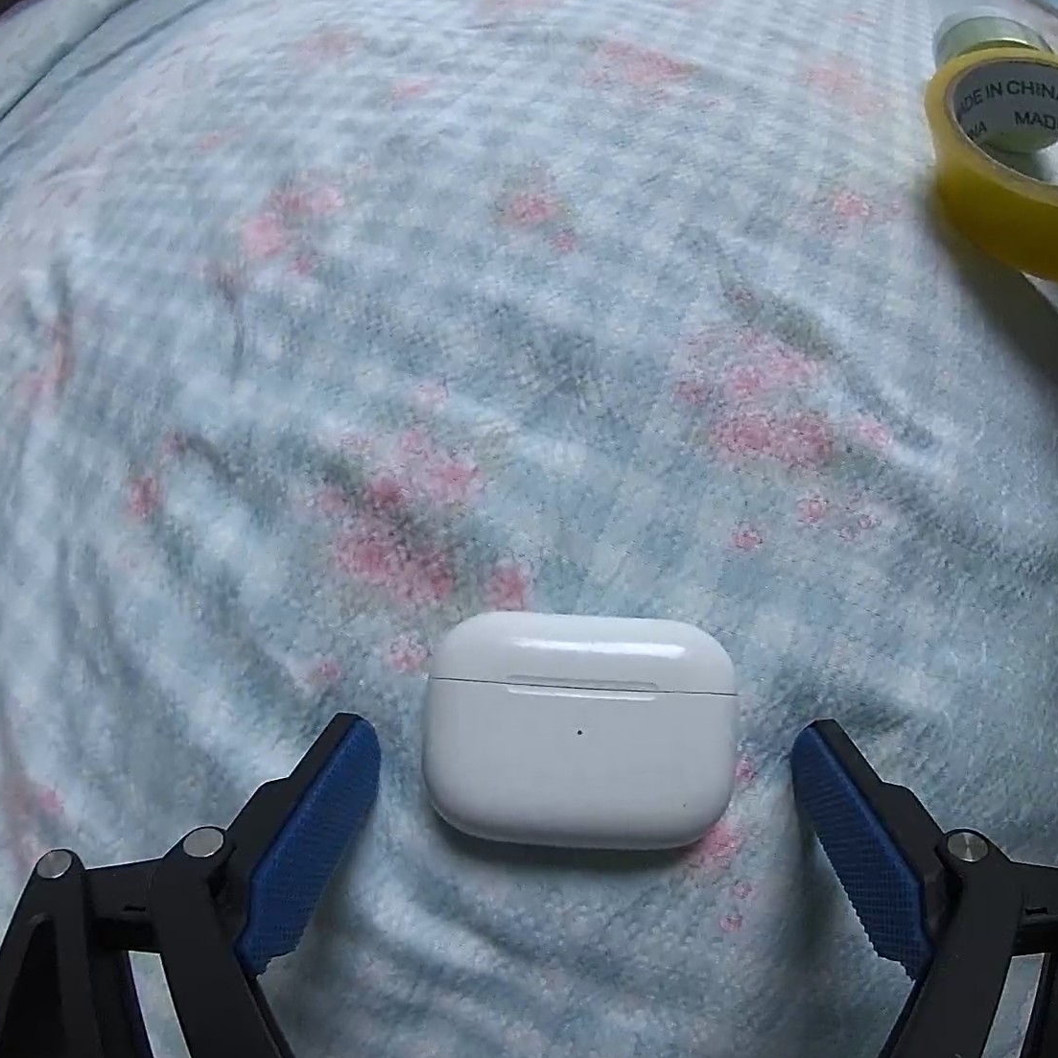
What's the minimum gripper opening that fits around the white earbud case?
about 5.4 centimetres
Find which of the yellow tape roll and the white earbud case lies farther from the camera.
the yellow tape roll
